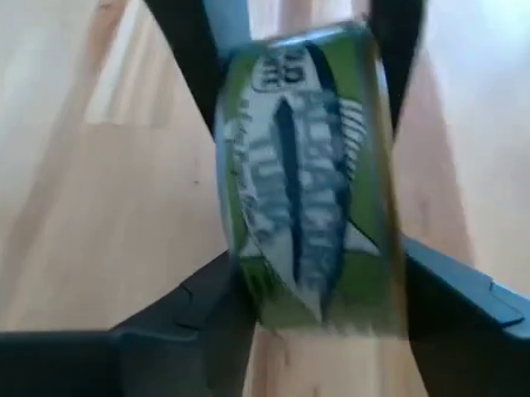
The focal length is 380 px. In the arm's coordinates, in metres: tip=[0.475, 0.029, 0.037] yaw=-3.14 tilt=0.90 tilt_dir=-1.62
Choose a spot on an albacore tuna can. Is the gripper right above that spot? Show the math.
Albacore tuna can: at (303, 120)
Going straight down, the gripper lands at: (332, 251)
Error right in the image: about -0.013 m
Error up in the image: about 0.006 m
Image right, in the arm's axes = (cos(yaw), sin(yaw)) = (cos(-3.14), sin(-3.14)) = (-1.000, -0.002)
Image up, in the arm's axes = (-sin(yaw), cos(yaw)) = (0.002, -1.000)
Move = error right * image right + error up * image up = -0.013 * (-1.000, -0.002) + 0.006 * (0.002, -1.000) = (0.013, -0.006) m
Target = tip + move = (0.475, 0.029) + (0.013, -0.006) = (0.488, 0.023) m
Distance to move = sqrt(0.013^2 + (-0.006)^2) = 0.014 m
Lined up (within 0.02 m)? 0.014 < 0.02, so yes
